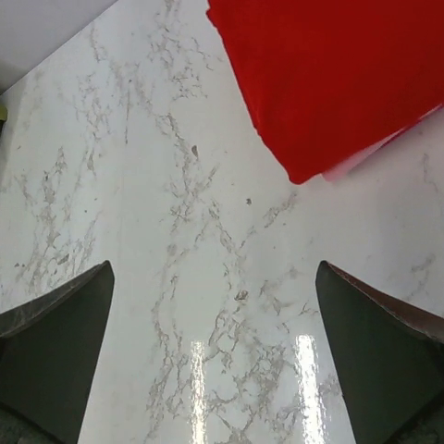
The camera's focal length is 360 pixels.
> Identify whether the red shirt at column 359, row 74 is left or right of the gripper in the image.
Right, that's it.
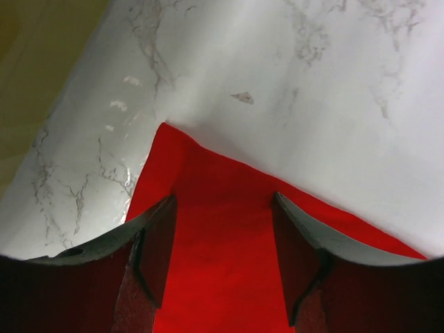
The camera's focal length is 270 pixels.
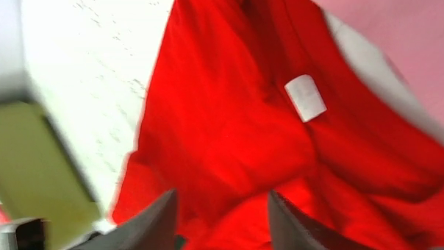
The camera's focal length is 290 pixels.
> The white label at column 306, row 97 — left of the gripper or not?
Nope
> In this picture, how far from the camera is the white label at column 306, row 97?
0.166m from the camera.
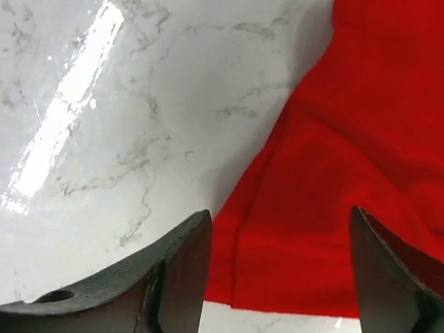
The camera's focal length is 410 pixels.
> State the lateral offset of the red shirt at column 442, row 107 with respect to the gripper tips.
Around 0.077m to the right.
